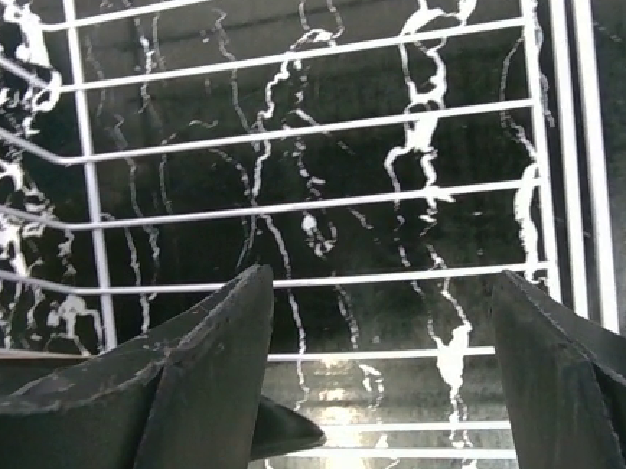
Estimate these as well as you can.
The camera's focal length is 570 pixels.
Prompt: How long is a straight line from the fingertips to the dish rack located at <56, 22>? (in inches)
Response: 8.9 inches.

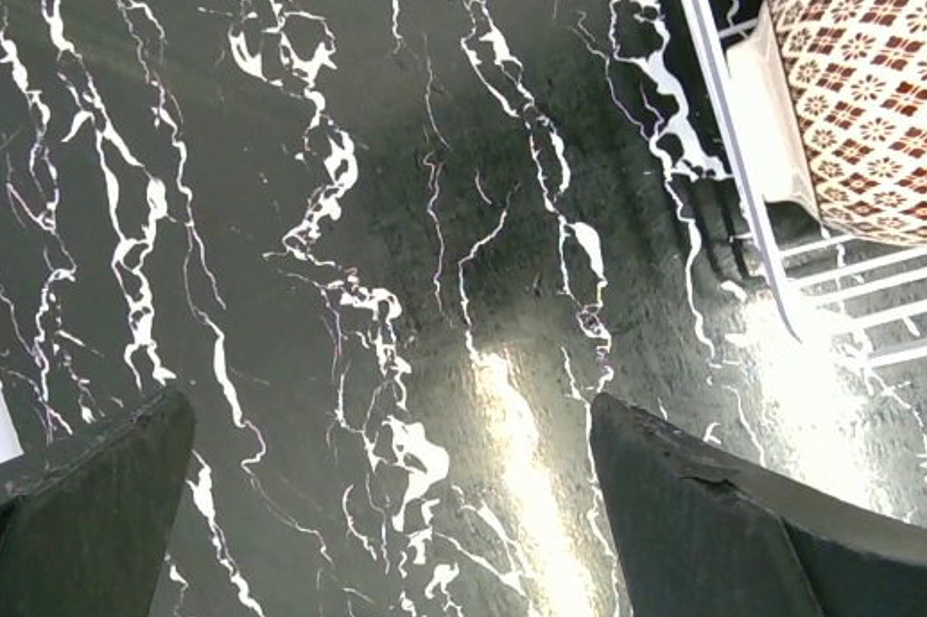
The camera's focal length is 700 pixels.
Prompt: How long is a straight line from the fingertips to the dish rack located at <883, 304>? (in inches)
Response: 9.7 inches.

